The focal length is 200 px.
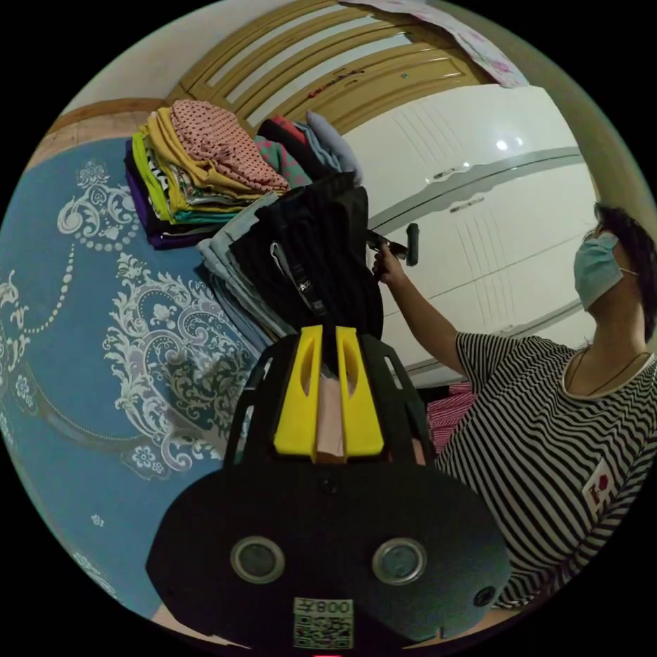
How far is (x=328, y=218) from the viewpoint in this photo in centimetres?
30.4

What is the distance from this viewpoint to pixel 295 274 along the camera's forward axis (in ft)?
1.07

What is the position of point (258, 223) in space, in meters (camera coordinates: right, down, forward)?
(-0.135, -0.203, 0.336)

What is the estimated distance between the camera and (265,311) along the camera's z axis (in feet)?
1.31

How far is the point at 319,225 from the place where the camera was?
0.31 metres

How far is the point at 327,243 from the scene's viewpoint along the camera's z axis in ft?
1.04

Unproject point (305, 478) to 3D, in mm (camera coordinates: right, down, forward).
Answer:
(-7, 43, 46)

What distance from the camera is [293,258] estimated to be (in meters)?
0.32

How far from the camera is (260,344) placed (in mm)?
479

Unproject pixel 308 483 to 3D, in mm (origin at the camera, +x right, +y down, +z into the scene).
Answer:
(-6, 44, 45)

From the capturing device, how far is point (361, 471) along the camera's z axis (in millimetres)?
48

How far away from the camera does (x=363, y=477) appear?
0.153ft
